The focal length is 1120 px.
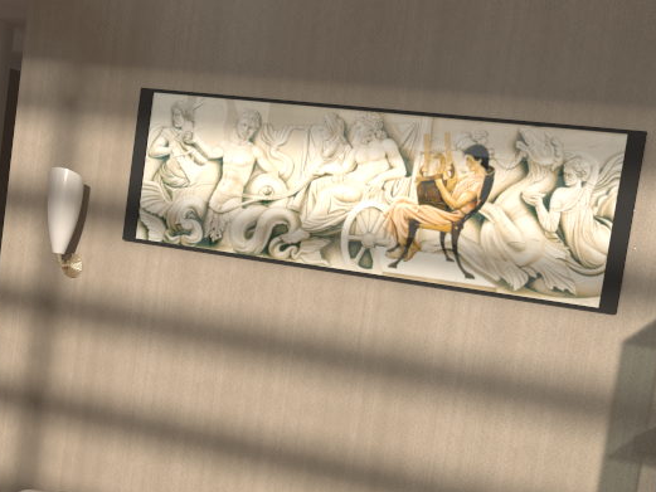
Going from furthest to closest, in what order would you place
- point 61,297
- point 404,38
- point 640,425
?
point 61,297 → point 404,38 → point 640,425

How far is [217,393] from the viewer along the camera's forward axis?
3466mm

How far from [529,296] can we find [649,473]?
0.57 meters

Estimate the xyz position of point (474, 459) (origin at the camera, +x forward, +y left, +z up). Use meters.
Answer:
(3.20, -0.41, -0.61)

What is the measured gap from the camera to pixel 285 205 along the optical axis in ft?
11.1

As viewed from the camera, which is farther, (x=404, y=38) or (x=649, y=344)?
(x=404, y=38)

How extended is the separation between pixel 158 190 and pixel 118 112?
0.98ft

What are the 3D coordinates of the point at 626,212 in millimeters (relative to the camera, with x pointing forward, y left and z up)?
(3061, -787, 87)

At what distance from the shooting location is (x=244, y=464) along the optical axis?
343cm

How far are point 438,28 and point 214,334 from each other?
113 centimetres

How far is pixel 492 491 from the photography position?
3.17 meters

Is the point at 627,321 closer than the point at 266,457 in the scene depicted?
Yes

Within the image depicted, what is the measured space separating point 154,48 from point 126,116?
0.23 m

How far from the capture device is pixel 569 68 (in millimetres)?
3144

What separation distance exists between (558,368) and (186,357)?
1.14 meters

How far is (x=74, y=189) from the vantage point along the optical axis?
11.5 feet

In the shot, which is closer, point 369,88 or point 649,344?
point 649,344

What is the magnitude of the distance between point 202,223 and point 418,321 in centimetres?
75

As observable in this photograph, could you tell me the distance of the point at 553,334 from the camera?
314 centimetres

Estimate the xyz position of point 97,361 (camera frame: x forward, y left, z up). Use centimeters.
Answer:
(361, 76, -38)

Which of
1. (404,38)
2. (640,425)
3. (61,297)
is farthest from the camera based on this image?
(61,297)

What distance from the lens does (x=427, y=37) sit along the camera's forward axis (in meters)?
3.28

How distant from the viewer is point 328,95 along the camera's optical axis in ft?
11.1
